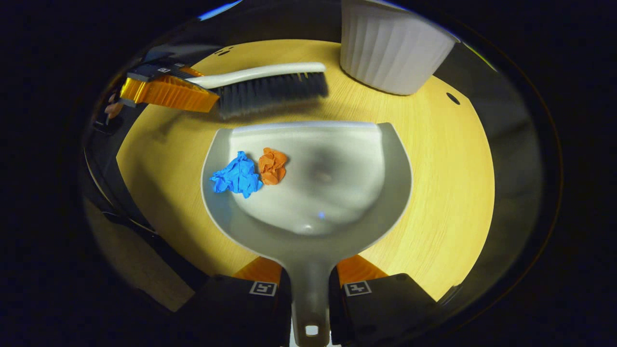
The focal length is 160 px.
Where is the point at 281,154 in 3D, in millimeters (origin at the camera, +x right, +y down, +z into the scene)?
(-32, -29, 171)

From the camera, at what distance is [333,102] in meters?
0.221

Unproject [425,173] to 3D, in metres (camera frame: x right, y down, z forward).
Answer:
(0.174, -0.007, 0.184)

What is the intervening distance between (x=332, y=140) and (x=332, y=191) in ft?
0.226

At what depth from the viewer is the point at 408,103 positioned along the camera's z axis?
0.220 meters

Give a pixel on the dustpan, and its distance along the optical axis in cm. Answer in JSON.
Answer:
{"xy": [308, 193], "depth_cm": 16.9}

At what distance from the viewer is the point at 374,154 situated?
0.172 m

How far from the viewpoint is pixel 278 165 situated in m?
0.168

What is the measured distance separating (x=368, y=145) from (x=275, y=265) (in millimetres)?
173

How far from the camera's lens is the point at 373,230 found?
0.125m

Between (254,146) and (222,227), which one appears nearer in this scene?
(222,227)

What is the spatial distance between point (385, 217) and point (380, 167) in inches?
2.73

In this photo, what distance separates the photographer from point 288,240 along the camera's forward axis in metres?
0.136

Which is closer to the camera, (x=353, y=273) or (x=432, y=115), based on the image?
(x=353, y=273)

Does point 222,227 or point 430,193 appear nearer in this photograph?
point 222,227

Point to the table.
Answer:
[443, 159]

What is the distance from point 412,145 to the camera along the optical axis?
0.646ft

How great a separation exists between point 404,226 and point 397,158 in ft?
0.331

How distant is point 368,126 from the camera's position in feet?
0.565
